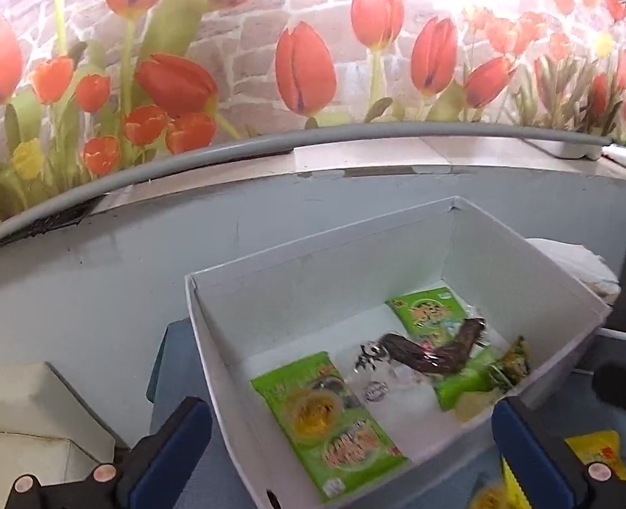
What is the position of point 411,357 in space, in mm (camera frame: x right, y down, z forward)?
(88, 92, 288)

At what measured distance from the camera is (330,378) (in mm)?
292

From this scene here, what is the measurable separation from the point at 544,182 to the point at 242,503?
1.818 feet

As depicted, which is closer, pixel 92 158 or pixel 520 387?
pixel 520 387

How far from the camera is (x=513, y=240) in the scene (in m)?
0.286

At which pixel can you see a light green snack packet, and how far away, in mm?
(344, 444), 238 mm

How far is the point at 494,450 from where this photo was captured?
0.226 m

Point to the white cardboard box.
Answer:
(228,355)

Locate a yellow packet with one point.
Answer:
[602, 458]

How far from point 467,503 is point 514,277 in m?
0.216

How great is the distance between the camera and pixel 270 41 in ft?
0.952

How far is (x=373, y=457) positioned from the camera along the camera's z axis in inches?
8.88

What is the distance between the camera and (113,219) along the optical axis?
39.6 cm

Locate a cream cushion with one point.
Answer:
[0,444]

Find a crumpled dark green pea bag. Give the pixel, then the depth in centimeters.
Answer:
[513,361], 26.4 centimeters

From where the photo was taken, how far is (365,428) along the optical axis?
0.247 meters

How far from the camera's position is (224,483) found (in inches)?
9.03

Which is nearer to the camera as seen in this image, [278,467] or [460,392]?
[278,467]

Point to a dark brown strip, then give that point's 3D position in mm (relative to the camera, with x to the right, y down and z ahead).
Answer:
(433, 352), at (110, 89, 291)

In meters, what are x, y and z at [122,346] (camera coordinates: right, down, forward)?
(-0.339, 0.147, 0.515)

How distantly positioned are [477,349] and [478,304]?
74 mm

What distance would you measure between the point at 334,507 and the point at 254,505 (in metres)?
0.141

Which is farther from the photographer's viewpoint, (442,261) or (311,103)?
(442,261)
